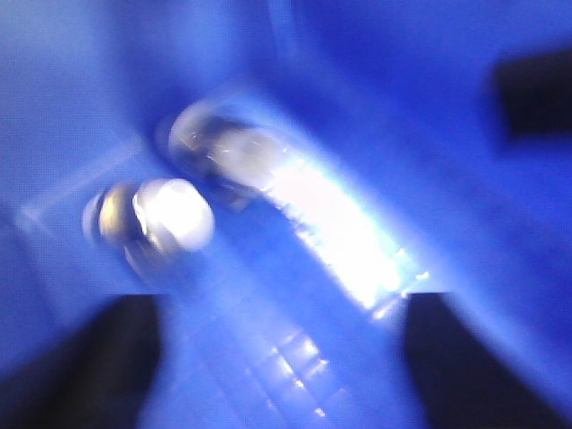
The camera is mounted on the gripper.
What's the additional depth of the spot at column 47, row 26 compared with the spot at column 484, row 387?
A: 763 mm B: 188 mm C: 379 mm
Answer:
B
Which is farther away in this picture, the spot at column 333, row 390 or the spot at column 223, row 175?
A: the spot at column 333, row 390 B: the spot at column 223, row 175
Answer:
B
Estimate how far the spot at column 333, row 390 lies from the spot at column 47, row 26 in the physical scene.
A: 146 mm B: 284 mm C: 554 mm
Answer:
B
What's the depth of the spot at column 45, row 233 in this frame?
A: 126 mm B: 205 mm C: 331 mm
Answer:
C
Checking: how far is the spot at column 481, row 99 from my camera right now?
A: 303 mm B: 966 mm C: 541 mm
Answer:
A
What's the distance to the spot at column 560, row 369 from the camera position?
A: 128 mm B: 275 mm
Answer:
B
